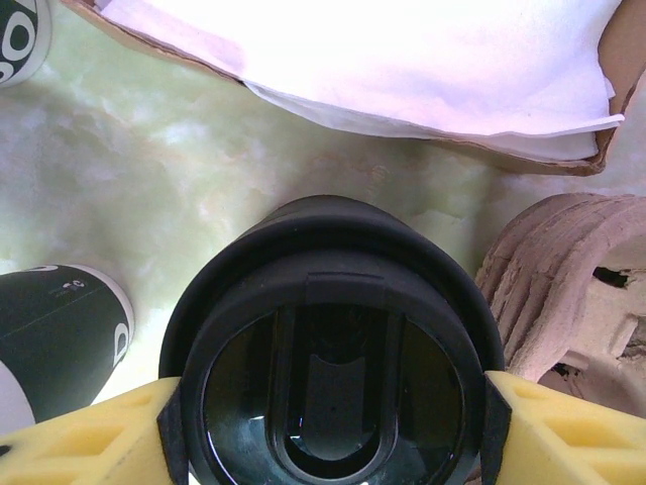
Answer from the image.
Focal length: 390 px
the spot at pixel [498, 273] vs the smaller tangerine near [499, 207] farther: Not in the image.
top lid position in the image: [328, 334]
